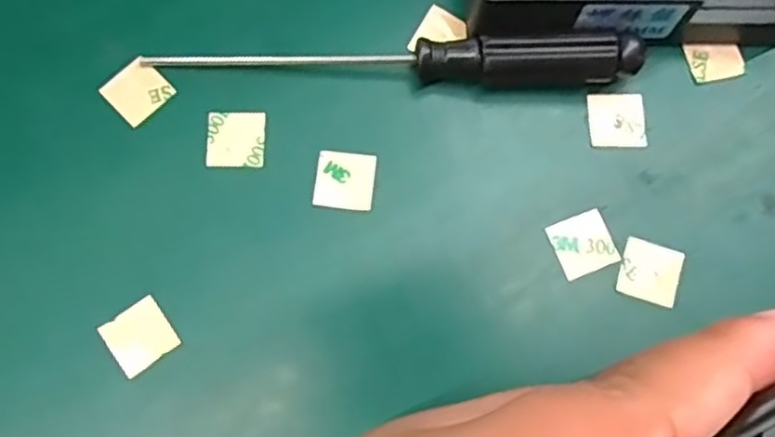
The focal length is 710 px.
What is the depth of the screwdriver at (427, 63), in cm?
19.0
